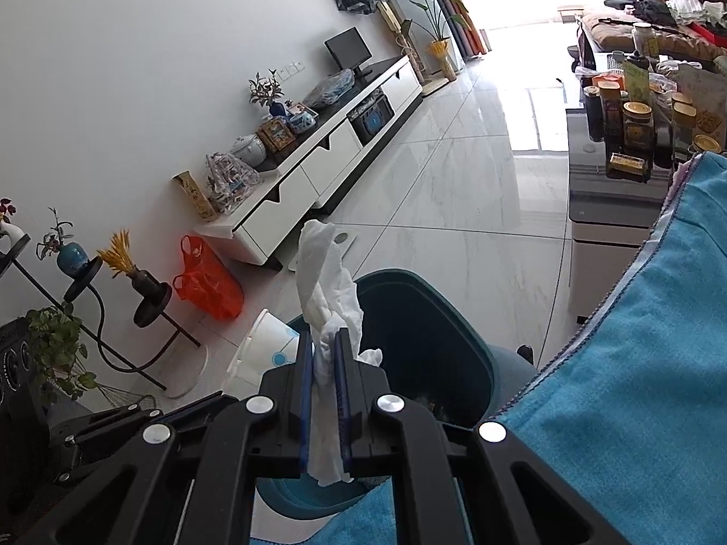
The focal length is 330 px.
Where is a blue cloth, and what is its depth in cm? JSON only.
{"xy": [367, 528], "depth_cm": 11.4}
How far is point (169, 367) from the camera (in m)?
1.518
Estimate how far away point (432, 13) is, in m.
2.237
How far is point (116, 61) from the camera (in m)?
1.195
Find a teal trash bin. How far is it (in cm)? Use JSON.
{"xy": [439, 362], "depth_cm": 29.3}
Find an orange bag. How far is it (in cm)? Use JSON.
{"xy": [205, 282], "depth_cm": 142.5}
